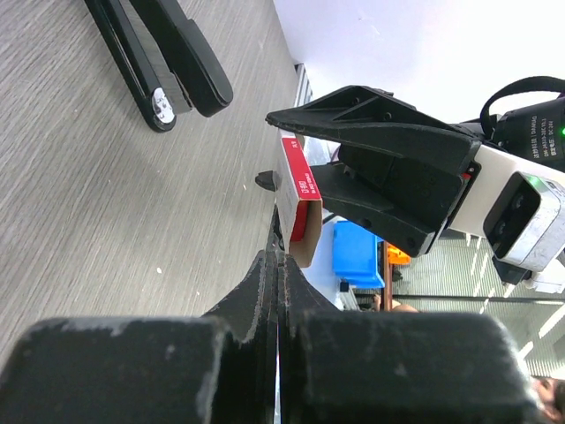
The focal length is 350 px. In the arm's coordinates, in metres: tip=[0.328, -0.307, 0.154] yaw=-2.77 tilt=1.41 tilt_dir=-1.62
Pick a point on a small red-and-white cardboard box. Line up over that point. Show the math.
Small red-and-white cardboard box: pixel (298, 199)
Spot straight below the gripper: (53, 266)
Gap right in the picture ≈ -0.006 m (measured in the arm's xy plane; from this camera angle, the point appears right of the landing spot)
Gap up in the picture ≈ 0.023 m
Picture right, in the arm's axes = (cos(yaw), sin(yaw)) = (cos(-2.77), sin(-2.77)) = (-0.932, -0.363)
Picture up, in the arm's axes = (-sin(yaw), cos(yaw)) = (0.363, -0.932)
Move = gap right × picture right + gap up × picture up = -0.006 × (-0.932, -0.363) + 0.023 × (0.363, -0.932) = (0.014, -0.019) m
Goal = tip + move = (0.328, -0.307) + (0.014, -0.019) = (0.342, -0.326) m
Distance to move = √(0.014² + (-0.019)²) = 0.024 m
Lined up already (within 0.02 m)? 0.024 ≥ 0.02, so no
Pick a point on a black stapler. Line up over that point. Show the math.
Black stapler: pixel (169, 66)
Spot straight below the gripper: (53, 266)
Gap right in the picture ≈ 0.035 m
Gap up in the picture ≈ 0.146 m
Picture right, in the arm's axes = (cos(yaw), sin(yaw)) = (cos(-2.77), sin(-2.77)) = (-0.932, -0.363)
Picture up, in the arm's axes = (-sin(yaw), cos(yaw)) = (0.363, -0.932)
Move = gap right × picture right + gap up × picture up = 0.035 × (-0.932, -0.363) + 0.146 × (0.363, -0.932) = (0.020, -0.149) m
Goal = tip + move = (0.328, -0.307) + (0.020, -0.149) = (0.348, -0.456) m
Distance to move = √(0.020² + (-0.149)²) = 0.150 m
Lined up already (within 0.02 m)? 0.150 ≥ 0.02, so no
